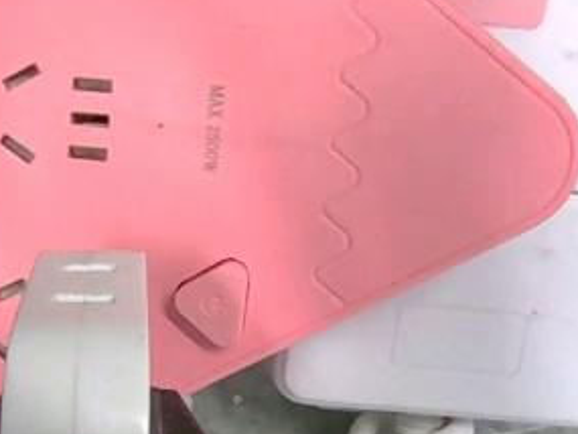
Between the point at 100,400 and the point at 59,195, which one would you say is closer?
the point at 100,400

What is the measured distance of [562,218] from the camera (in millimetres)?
204

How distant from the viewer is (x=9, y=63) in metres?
0.163

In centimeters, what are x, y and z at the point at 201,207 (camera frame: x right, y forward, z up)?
(-1.6, 16.2, 0.2)

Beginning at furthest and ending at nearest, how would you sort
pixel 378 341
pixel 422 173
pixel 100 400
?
pixel 378 341, pixel 422 173, pixel 100 400

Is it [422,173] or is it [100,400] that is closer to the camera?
[100,400]

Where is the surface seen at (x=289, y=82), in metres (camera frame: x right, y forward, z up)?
(-0.001, 0.160, 0.024)

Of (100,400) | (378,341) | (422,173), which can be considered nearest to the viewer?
(100,400)

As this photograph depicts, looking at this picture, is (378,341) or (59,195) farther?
(378,341)

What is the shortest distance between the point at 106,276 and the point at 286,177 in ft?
0.165

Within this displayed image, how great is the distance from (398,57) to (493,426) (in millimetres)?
137

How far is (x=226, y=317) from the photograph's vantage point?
161 millimetres

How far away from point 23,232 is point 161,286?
0.097ft

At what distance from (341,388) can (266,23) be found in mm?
86

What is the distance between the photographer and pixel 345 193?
0.533ft

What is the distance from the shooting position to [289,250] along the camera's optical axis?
16.3cm

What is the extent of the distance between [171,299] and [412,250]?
44 mm

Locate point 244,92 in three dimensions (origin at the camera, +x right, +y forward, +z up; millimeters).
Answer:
(-9, 161, 22)

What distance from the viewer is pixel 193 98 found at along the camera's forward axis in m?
0.161

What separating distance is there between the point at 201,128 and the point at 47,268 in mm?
50

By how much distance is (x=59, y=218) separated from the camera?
0.543 feet

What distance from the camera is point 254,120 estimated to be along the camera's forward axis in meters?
0.161

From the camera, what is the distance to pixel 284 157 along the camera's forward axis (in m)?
0.162
